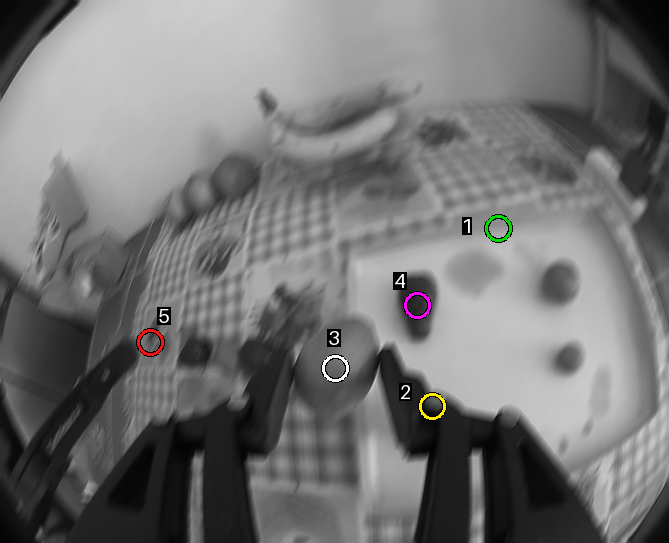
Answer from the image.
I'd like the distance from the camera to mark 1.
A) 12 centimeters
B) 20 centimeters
B)
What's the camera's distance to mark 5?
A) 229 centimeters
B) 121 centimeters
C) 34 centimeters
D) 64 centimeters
C)
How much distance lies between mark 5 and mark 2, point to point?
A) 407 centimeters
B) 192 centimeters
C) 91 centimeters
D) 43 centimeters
D)
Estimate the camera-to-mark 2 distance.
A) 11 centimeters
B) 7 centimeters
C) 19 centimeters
B)
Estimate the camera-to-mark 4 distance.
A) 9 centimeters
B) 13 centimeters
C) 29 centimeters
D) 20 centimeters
D)
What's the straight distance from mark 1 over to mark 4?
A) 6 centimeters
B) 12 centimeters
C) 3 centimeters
B)
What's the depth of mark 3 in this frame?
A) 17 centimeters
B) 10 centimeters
B)
